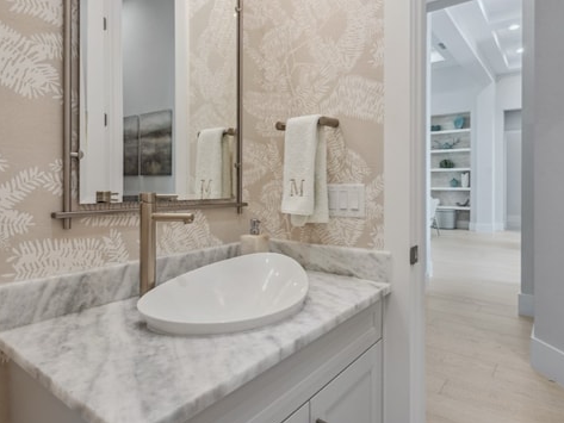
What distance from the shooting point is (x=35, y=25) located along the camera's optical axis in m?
0.83

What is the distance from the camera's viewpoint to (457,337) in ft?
8.02

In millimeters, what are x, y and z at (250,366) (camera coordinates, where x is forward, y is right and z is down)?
(639, -51, 265)

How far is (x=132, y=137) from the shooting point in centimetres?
108

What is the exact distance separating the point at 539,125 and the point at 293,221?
163cm

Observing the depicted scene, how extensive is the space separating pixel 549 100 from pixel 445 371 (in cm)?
161

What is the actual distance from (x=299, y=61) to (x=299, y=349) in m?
1.02

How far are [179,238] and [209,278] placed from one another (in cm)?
18

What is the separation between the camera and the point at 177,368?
642 millimetres

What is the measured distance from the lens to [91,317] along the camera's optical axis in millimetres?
893

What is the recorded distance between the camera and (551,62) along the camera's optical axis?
182 cm

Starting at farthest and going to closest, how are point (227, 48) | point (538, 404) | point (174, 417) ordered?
1. point (538, 404)
2. point (227, 48)
3. point (174, 417)

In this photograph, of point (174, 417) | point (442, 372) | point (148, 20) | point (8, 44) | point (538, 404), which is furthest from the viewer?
point (442, 372)

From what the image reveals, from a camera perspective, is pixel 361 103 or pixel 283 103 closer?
pixel 361 103

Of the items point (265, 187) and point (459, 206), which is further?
point (459, 206)

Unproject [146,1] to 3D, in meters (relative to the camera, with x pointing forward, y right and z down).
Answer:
(1.08, -0.41, -0.64)

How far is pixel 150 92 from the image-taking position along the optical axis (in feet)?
3.66

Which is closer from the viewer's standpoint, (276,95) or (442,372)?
(276,95)

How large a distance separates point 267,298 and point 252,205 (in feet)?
1.49

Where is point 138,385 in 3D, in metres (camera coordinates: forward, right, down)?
(0.59, -0.22, 0.27)

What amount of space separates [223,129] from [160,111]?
243 mm

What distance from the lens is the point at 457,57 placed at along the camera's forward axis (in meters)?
5.62

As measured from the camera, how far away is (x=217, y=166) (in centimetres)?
131
